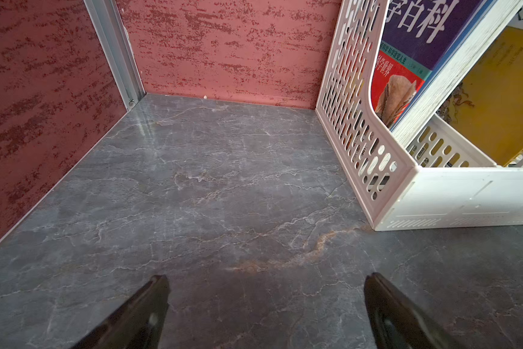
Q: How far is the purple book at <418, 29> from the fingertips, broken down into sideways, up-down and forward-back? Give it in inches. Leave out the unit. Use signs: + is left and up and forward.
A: -6.0, +4.4, +7.1
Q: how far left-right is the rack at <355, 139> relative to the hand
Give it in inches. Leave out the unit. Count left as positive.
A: -4.6
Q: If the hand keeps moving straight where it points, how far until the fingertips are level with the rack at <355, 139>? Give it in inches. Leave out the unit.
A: 7.6
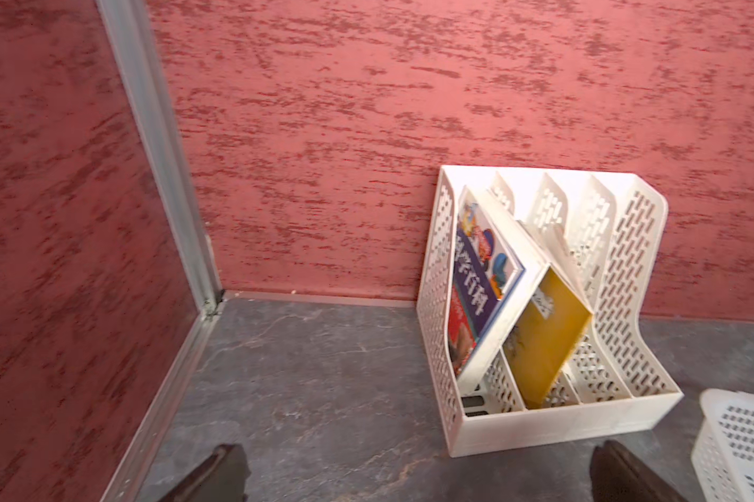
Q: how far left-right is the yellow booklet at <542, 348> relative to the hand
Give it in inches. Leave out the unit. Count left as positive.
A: -6.2
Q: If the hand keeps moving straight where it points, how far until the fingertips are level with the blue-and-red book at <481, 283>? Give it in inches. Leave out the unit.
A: 13.1
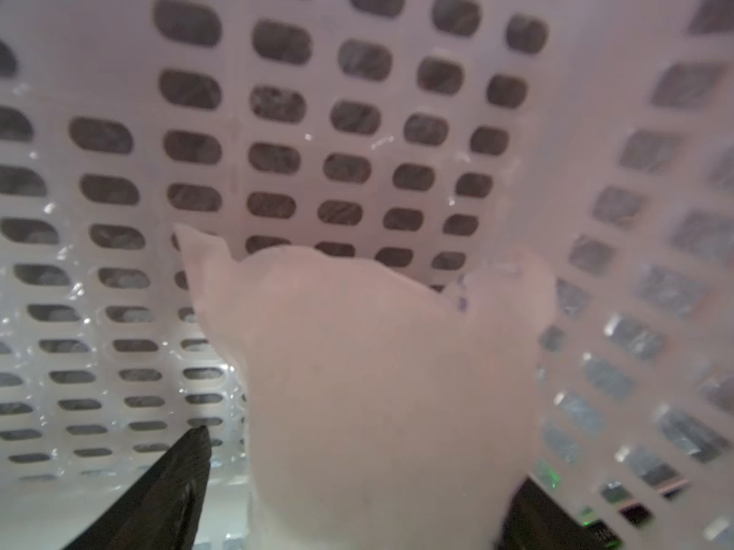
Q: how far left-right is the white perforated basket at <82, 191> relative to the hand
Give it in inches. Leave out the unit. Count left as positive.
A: +2.1
